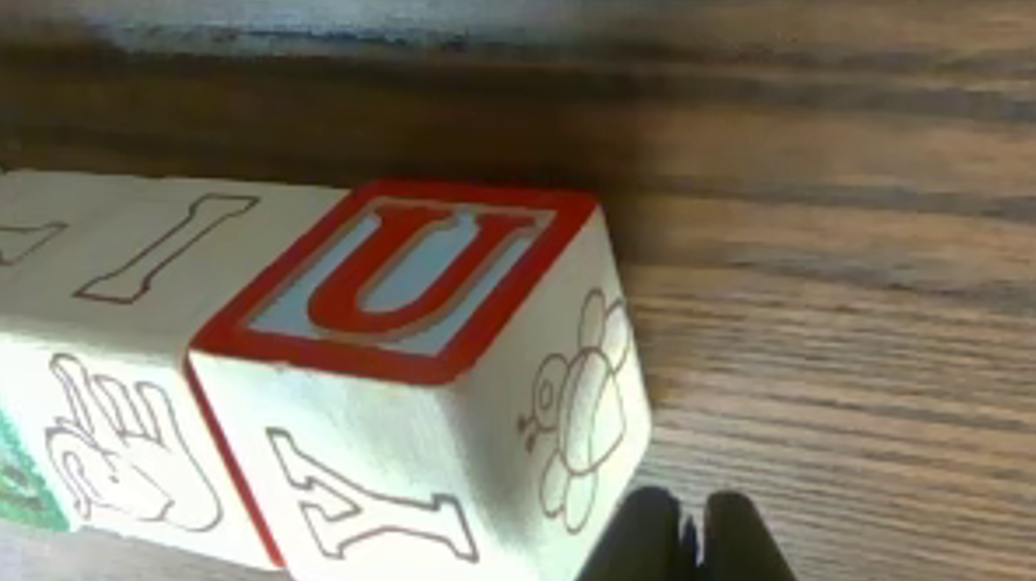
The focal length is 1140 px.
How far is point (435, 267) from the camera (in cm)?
10.7
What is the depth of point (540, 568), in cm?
10.0
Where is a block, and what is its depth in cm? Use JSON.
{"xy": [418, 362], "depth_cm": 9.4}
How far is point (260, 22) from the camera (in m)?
0.12
